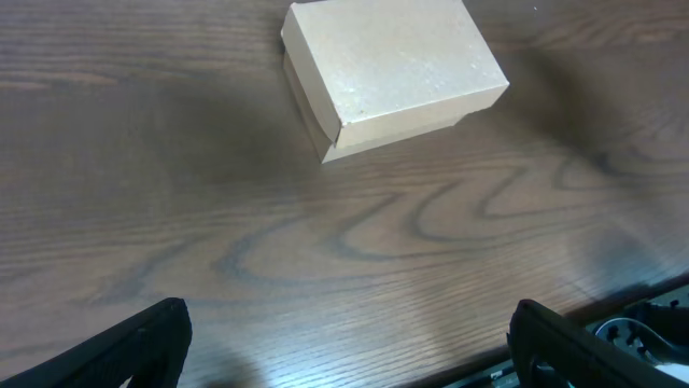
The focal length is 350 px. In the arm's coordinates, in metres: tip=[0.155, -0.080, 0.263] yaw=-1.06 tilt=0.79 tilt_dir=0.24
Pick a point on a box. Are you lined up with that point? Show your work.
Box: pixel (393, 71)
Going straight down, the gripper lands at: (273, 305)
Offset right in the picture: about 0.089 m
Offset up in the picture: about 0.214 m
Picture right, in the arm's axes = (cos(yaw), sin(yaw)) = (cos(-1.06), sin(-1.06)) = (0.489, -0.872)
Picture up, in the arm's axes = (-sin(yaw), cos(yaw)) = (0.872, 0.489)
Move = offset right * picture right + offset up * picture up = 0.089 * (0.489, -0.872) + 0.214 * (0.872, 0.489) = (0.230, 0.027) m
New position = tip + move = (0.155, -0.080) + (0.230, 0.027) = (0.385, -0.053) m
Length of the move = sqrt(0.230^2 + 0.027^2) = 0.232 m
Lined up (within 0.02 m)? 0.232 >= 0.02, so no
